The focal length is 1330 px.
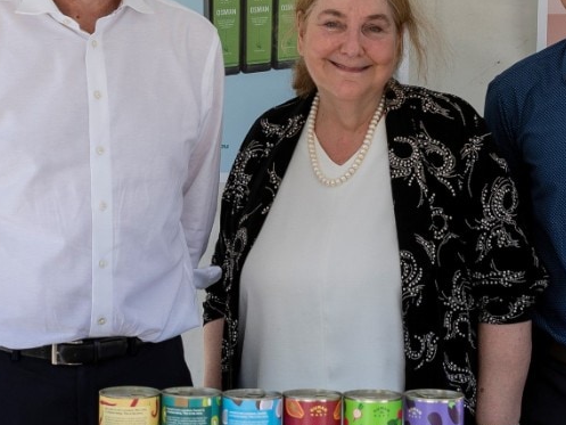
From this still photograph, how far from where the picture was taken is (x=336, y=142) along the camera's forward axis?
2.79m

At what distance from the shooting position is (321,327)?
267cm

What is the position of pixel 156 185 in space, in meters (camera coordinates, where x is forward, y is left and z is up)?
(2.71, 0.26, 0.05)

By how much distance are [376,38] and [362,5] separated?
7cm

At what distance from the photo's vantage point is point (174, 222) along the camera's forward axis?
277cm

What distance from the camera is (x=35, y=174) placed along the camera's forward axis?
2614 mm

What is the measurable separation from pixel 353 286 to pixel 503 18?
43.9 inches

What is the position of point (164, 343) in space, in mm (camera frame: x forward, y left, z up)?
(2729, 244, -270)

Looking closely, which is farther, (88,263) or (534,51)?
(534,51)

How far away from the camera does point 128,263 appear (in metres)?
2.65

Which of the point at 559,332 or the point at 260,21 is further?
the point at 260,21

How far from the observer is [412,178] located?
2.69 m

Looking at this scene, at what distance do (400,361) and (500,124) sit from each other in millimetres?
671

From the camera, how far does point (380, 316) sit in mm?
2657

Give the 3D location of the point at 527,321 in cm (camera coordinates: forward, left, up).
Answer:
(273, -50, -23)

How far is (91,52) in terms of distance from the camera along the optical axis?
2.71 meters

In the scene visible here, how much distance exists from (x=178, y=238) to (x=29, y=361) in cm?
41

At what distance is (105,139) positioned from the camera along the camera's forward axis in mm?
2662

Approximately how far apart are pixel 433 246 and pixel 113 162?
0.66m

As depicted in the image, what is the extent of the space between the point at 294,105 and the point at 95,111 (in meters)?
0.47
